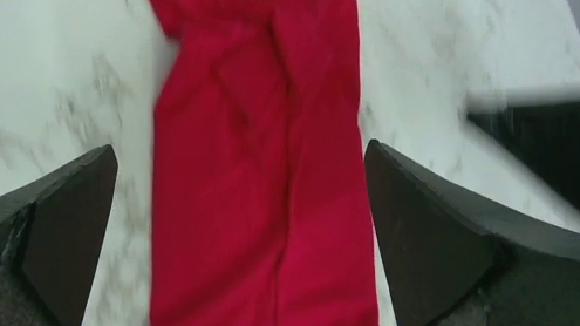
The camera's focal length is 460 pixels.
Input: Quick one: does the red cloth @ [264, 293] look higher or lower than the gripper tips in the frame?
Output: lower
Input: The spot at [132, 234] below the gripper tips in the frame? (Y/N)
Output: Y
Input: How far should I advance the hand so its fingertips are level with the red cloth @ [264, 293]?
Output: about 4.4 centimeters
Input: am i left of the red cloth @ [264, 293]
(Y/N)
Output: Y
